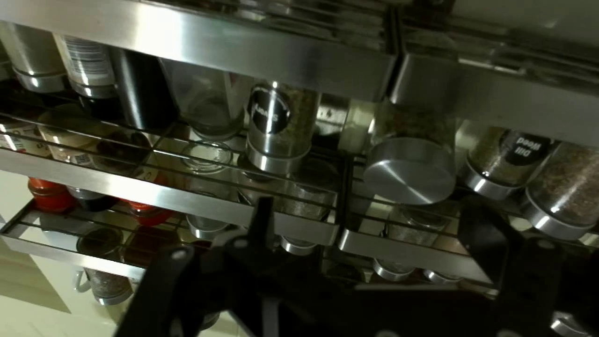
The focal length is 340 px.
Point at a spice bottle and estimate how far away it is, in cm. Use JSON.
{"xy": [508, 153], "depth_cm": 21.6}
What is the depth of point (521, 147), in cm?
20.9
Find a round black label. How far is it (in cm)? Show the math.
Pixel: (269, 111)
Endpoints: (247, 105), (289, 116)
Size in pixels = sqrt((289 - 247)**2 + (116 - 105)**2) = 43 px
Actual size ~ 2.6 cm
Depth = focal length * actual size / size in pixels = 340 * 2.6 / 43 = 20.6 cm
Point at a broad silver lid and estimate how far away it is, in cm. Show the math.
Pixel: (410, 166)
Endpoints: (365, 166), (454, 175)
Size in pixels = sqrt((454 - 365)**2 + (175 - 166)**2) = 89 px
Actual size ~ 4.1 cm
Depth = focal length * actual size / size in pixels = 340 * 4.1 / 89 = 15.7 cm
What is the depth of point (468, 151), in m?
0.250
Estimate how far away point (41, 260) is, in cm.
51.8
